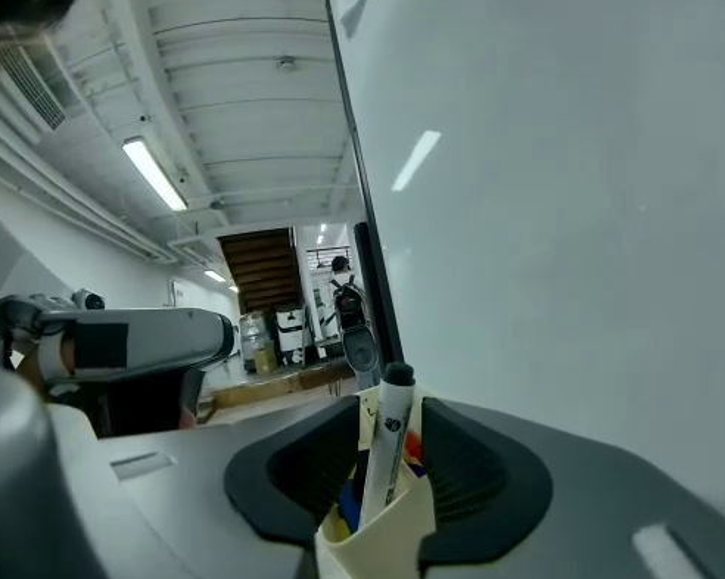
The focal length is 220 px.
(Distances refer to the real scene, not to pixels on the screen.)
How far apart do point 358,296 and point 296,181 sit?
6.136 ft

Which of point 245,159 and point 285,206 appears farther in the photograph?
point 285,206

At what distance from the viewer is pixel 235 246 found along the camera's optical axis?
364.0 cm

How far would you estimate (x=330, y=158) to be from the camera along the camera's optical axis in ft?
7.87

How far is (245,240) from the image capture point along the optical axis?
3671mm

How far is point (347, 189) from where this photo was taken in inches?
116.40

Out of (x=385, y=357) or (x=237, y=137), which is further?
(x=237, y=137)

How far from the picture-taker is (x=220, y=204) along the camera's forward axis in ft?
7.28

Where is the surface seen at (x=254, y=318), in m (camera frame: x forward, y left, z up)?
(3.853, 1.958, -0.518)

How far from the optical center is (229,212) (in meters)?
2.93

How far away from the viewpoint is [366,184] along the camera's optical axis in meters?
0.22

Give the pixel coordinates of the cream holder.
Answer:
(383,551)

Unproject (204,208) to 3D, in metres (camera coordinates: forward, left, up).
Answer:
(2.604, 2.121, 1.069)

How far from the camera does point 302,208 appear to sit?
134.05 inches

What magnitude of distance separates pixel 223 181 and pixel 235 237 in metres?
1.38

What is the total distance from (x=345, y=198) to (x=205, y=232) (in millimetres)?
2146

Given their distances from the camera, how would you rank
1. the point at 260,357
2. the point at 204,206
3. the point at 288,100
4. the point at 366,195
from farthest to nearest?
the point at 260,357 → the point at 204,206 → the point at 288,100 → the point at 366,195

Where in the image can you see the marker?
(391, 413)

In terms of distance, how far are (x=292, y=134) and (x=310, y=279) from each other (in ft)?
6.78
